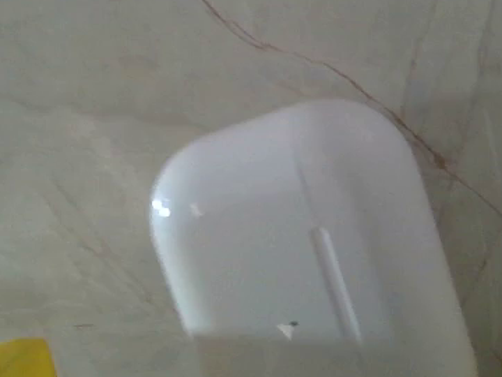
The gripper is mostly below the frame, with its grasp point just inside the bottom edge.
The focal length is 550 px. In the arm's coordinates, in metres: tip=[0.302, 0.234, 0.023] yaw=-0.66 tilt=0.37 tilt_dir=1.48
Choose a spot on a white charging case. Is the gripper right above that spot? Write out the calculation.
White charging case: pixel (313, 285)
Spot straight below the gripper: (279, 366)
Offset right in the image ≈ 0.007 m
Offset up in the image ≈ 0.018 m
Image right, in the arm's axes = (cos(yaw), sin(yaw)) = (cos(-0.66), sin(-0.66)) = (0.790, -0.613)
Image up, in the arm's axes = (-sin(yaw), cos(yaw)) = (0.613, 0.790)
Move = offset right * image right + offset up * image up = 0.007 * (0.790, -0.613) + 0.018 * (0.613, 0.790) = (0.017, 0.010) m
New position = tip + move = (0.302, 0.234) + (0.017, 0.010) = (0.319, 0.244) m
Length of the move = sqrt(0.017^2 + 0.010^2) = 0.01972 m
Lined up (within 0.02 m)? 0.01972 < 0.02, so yes
